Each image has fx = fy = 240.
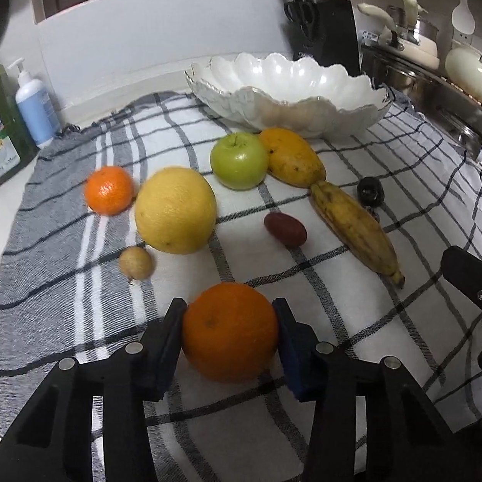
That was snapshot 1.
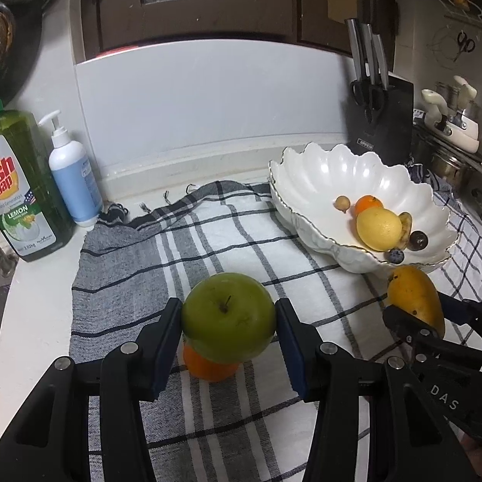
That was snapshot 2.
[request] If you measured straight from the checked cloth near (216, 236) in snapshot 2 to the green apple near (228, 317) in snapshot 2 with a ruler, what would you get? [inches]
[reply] They're about 8 in apart.
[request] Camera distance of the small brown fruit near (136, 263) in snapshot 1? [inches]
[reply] Roughly 6 in from the viewpoint.
